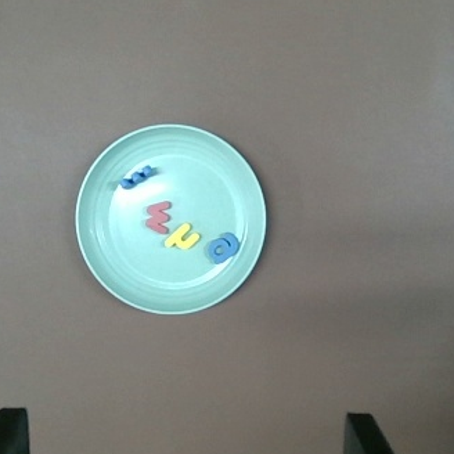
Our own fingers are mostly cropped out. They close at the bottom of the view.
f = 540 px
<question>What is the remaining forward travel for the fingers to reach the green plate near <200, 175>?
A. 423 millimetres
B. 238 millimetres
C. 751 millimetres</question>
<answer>A.</answer>
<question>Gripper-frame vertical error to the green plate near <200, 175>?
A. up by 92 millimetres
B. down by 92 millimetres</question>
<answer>A.</answer>
